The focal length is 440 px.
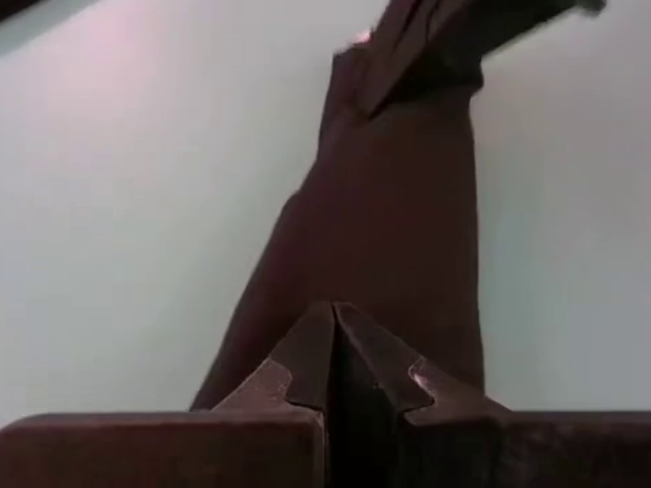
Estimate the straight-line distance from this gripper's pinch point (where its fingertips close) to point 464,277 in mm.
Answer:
53

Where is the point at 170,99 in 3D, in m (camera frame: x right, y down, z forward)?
(-0.083, -0.077, 0.227)

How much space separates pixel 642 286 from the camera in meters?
0.158

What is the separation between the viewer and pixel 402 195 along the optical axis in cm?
14.7

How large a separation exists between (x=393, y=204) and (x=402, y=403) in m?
0.091

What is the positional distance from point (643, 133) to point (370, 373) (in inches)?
8.01

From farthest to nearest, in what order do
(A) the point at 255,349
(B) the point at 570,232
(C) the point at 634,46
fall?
1. (C) the point at 634,46
2. (B) the point at 570,232
3. (A) the point at 255,349

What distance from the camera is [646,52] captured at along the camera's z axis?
241 millimetres

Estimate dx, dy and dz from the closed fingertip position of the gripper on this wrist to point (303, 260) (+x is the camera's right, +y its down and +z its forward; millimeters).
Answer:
(-8, -15, 24)

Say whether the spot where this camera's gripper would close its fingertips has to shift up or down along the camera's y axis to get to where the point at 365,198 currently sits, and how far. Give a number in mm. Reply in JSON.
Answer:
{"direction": "up", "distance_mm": 35}

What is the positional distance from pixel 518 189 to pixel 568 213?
20 millimetres

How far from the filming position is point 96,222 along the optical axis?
0.567 feet

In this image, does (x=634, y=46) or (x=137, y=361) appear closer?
(x=137, y=361)

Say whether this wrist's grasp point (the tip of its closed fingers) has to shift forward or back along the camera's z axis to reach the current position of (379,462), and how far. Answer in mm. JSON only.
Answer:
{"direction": "back", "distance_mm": 41}

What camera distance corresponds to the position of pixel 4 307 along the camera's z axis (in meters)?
0.145

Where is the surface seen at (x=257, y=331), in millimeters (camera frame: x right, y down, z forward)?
(-20, 25, 124)

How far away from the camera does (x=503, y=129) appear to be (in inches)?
7.98

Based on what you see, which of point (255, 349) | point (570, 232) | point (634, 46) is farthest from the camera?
point (634, 46)

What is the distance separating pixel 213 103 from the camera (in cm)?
22.7

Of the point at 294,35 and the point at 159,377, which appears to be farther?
the point at 294,35

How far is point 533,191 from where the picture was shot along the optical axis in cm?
18.4

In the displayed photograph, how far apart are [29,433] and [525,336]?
142mm

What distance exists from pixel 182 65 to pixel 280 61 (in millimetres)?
56

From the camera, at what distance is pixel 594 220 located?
0.176 meters

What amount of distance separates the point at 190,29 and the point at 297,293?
21.7 centimetres

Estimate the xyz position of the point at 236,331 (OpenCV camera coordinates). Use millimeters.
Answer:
(-26, 26, 127)
